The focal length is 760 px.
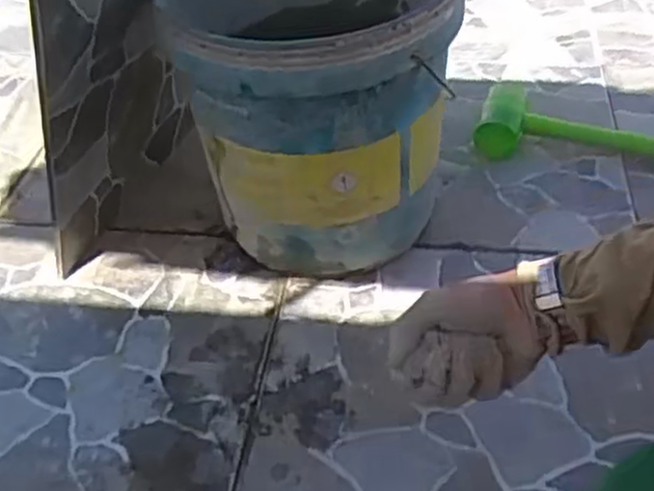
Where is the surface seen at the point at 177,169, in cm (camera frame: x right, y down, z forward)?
(-19.7, -10.3, 99.9)

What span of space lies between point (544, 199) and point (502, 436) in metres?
0.331

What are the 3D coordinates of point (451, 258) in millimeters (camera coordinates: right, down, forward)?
(145, 13, 880)

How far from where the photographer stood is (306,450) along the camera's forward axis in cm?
73.1

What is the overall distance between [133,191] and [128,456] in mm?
352

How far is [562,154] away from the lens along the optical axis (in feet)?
3.162

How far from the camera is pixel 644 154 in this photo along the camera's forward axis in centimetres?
95.2

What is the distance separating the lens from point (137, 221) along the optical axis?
94.8 cm

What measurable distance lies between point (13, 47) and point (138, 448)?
810 mm

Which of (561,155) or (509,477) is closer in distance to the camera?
(509,477)

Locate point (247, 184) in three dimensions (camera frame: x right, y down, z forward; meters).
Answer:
(-0.083, -0.065, 0.789)

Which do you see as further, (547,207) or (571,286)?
(547,207)

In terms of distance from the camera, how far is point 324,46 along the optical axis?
631 mm

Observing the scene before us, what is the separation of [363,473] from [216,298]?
0.266m

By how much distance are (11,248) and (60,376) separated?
0.219 m

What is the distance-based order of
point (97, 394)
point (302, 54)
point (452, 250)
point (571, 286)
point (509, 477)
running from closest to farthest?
point (571, 286)
point (302, 54)
point (509, 477)
point (97, 394)
point (452, 250)

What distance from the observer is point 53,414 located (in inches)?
30.56

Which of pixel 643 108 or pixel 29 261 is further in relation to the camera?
pixel 643 108

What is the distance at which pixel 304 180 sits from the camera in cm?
74.6

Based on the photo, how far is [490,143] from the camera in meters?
0.968

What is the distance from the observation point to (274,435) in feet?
2.445

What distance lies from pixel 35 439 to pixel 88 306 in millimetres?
162

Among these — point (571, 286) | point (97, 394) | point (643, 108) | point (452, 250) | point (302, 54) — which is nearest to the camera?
point (571, 286)
